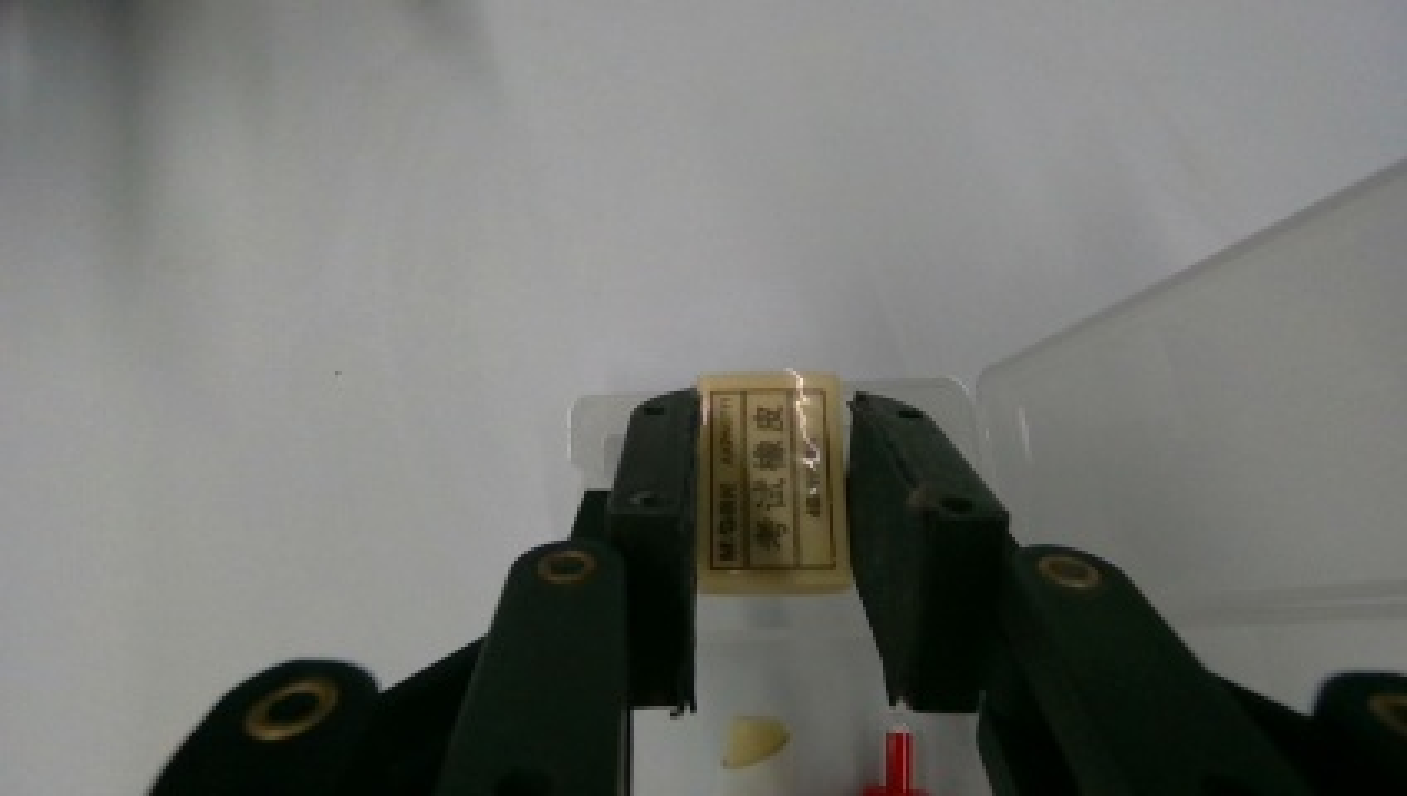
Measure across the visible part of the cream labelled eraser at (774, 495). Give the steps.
Real size ≈ 2.6 cm
Opposite edges: (774, 376), (774, 592)
Size in pixels = 592 − 376 = 216 px
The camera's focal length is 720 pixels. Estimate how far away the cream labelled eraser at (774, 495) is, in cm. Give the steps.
Depth = focal length × real size / size in pixels = 720 × 2.6 / 216 = 8.7 cm
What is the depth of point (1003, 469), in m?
0.143
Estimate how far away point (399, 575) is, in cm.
14.4
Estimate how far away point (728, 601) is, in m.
0.138
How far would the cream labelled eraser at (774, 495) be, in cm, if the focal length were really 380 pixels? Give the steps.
Depth = focal length × real size / size in pixels = 380 × 2.6 / 216 = 4.6 cm
